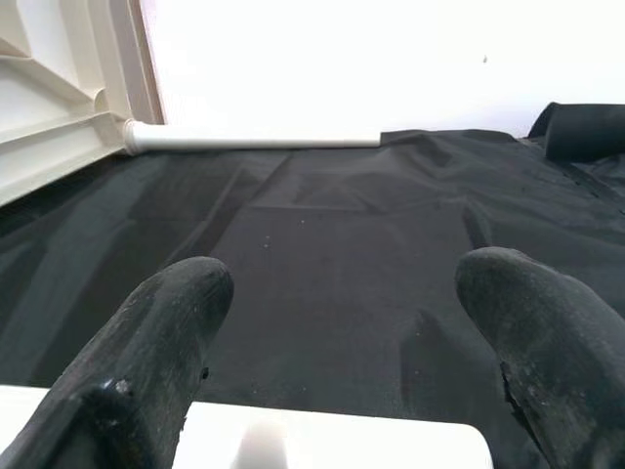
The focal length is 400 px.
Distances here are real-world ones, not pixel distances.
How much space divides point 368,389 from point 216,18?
614 mm

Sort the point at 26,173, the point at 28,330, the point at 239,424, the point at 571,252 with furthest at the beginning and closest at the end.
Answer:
the point at 26,173 > the point at 571,252 > the point at 28,330 > the point at 239,424

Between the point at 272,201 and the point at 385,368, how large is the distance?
23.2 centimetres

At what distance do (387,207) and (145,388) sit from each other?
0.324 meters

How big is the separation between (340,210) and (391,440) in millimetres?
242

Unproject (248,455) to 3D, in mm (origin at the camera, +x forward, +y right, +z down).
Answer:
(134, -21, 77)

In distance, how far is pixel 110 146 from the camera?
0.531m

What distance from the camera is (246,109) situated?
649 millimetres

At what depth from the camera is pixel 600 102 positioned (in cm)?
56.7

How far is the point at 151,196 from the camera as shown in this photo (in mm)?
402

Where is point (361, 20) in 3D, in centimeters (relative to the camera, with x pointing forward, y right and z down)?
(58.2, 7.6, -30.9)

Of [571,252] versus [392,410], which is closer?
[392,410]

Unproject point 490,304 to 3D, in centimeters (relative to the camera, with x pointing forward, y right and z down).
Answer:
(8.9, 4.1, 1.7)

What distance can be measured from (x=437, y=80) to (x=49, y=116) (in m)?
0.516

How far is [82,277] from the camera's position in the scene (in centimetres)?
25.0

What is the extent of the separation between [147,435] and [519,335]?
0.069 metres

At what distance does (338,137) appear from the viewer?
579 mm

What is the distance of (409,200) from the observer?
0.381m

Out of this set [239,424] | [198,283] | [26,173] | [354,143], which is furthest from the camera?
[354,143]

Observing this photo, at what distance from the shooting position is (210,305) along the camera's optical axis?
0.287ft

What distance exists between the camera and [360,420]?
14.6 centimetres

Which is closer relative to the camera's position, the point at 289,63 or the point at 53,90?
the point at 53,90

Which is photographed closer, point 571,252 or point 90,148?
point 571,252
